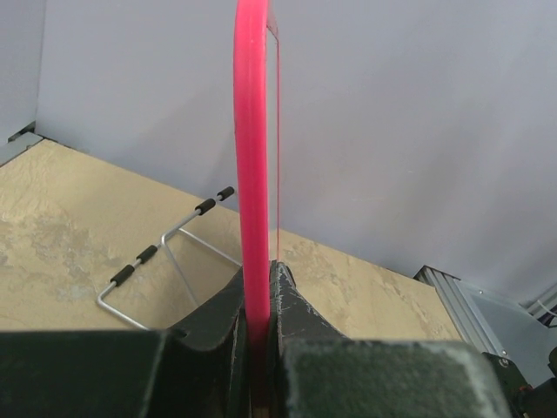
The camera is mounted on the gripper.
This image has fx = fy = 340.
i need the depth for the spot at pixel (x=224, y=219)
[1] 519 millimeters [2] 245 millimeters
[1] 519 millimeters

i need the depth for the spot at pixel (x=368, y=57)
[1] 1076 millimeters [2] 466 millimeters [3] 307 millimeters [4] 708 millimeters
[2] 466 millimeters

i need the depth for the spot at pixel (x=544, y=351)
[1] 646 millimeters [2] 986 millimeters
[1] 646 millimeters

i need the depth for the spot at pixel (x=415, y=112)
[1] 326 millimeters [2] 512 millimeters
[2] 512 millimeters

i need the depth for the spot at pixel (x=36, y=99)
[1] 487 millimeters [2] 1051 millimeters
[1] 487 millimeters

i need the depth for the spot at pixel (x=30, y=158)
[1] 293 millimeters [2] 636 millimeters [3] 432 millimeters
[3] 432 millimeters

